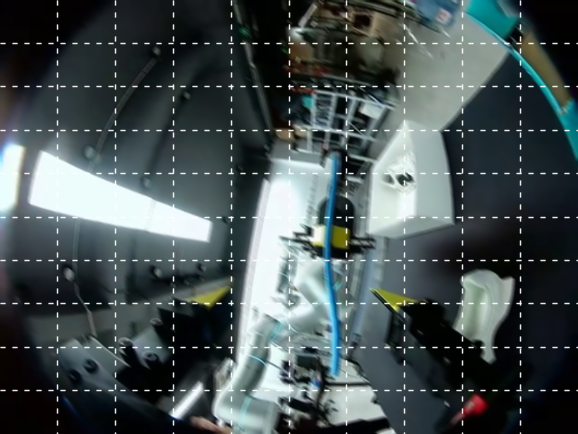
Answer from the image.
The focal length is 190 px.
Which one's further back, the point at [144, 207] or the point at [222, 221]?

point at [222, 221]

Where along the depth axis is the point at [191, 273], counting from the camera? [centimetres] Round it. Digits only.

334

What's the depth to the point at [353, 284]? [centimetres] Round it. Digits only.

131

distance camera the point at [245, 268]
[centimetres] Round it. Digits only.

468

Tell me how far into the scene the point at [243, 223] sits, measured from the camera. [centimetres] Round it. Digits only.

483

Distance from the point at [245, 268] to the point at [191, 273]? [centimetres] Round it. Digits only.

156

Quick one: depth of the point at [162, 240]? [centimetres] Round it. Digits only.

237

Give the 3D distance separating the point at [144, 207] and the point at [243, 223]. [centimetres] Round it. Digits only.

370

